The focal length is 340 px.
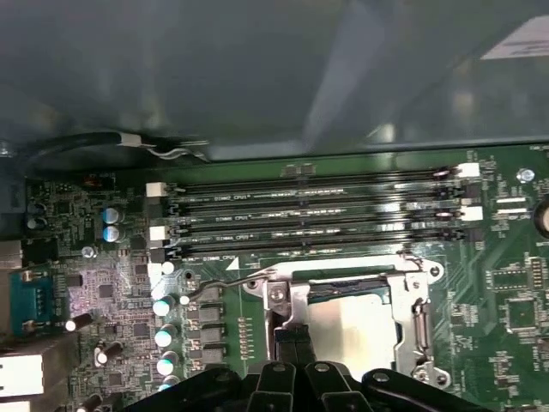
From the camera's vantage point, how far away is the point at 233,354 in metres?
0.173

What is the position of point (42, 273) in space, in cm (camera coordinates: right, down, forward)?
(-11.7, 3.2, 17.1)

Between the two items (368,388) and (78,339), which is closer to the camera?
(368,388)

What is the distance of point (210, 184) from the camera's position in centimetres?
17.2

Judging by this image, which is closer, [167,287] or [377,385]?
[377,385]

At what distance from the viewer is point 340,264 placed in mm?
173

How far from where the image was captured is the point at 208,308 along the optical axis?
167 mm

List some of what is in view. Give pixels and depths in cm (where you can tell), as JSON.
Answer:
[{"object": "green motherboard", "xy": [515, 318], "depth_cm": 17.6}, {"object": "wire lever", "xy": [214, 284]}]

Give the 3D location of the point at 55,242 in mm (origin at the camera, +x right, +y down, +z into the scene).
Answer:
(-111, 17, 173)

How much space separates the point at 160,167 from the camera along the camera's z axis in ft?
0.572

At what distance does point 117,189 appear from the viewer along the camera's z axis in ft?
0.571

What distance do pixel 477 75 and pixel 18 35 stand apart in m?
0.101

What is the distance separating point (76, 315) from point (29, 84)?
13.1cm

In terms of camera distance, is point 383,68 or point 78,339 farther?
point 78,339

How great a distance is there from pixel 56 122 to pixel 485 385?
226 mm

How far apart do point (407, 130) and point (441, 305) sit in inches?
3.74

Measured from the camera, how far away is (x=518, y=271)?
176mm

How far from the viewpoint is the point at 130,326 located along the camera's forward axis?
17.3 cm
